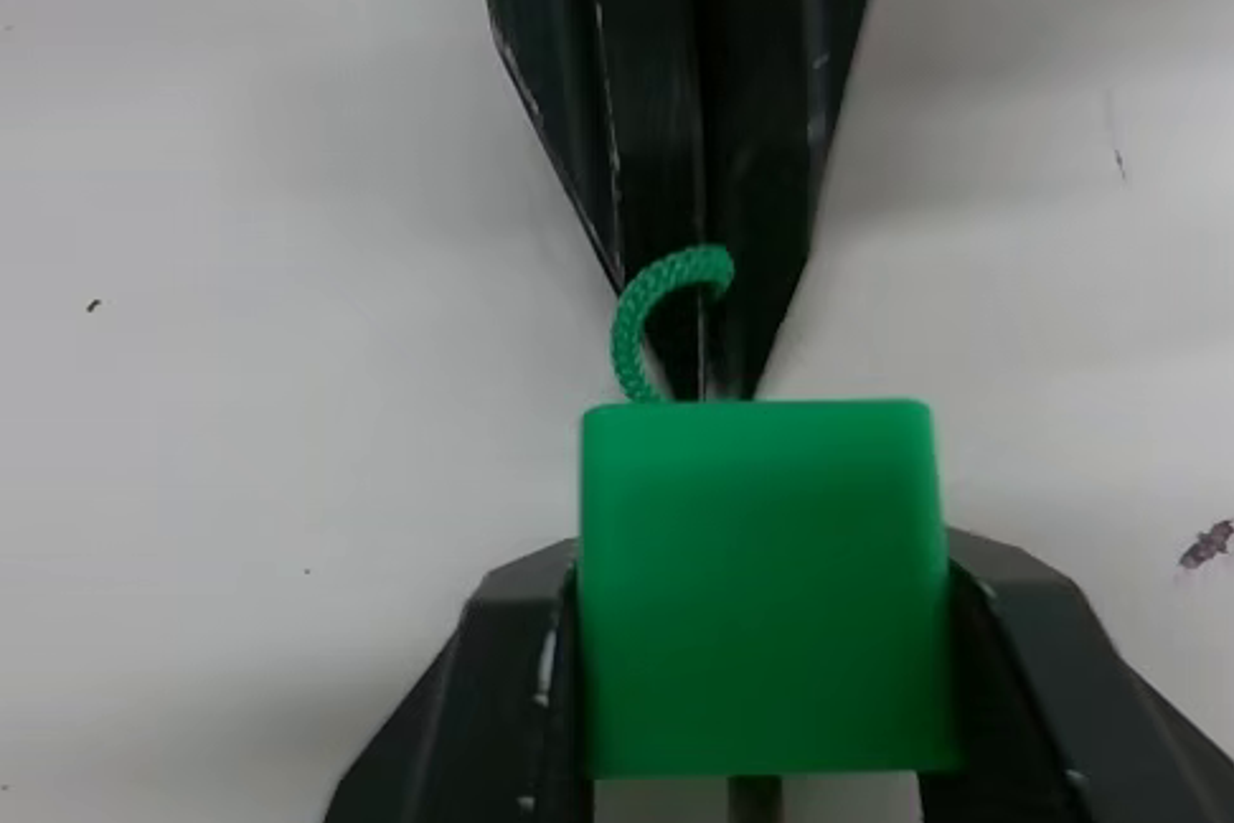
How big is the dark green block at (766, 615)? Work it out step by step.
Actual span ≈ 2.9 cm
Opposite edges: (762, 406), (770, 774)
Span in the image = √((770 − 762)² + (774 − 406)²) = 368 px
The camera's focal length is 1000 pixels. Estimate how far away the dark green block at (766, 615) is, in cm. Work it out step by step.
Distance = focal length × actual span / span in the image = 1000 × 2.9 / 368 = 7.9 cm
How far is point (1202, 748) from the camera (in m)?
0.064
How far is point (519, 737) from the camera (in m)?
0.064
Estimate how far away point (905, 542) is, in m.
0.077
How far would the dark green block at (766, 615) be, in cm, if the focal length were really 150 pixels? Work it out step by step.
Distance = focal length × actual span / span in the image = 150 × 2.9 / 368 = 1.2 cm
